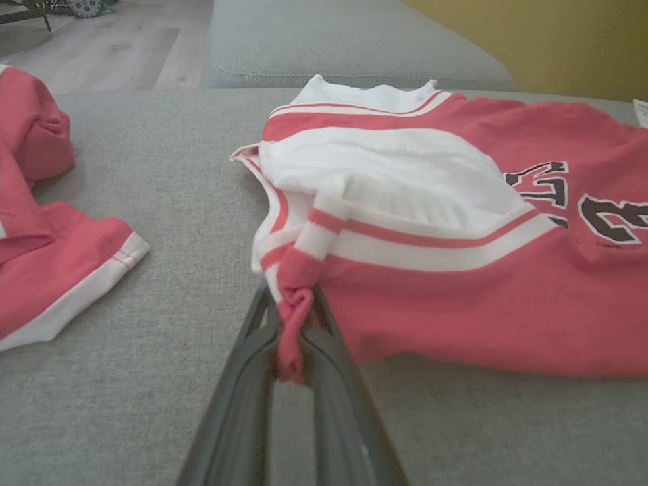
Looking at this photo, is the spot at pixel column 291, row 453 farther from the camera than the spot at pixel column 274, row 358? Yes.
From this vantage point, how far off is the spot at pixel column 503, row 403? ~13.9 centimetres.
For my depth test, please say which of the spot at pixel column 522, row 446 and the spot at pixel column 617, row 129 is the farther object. The spot at pixel column 617, row 129.
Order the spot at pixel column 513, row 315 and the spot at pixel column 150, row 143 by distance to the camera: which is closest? The spot at pixel column 513, row 315.
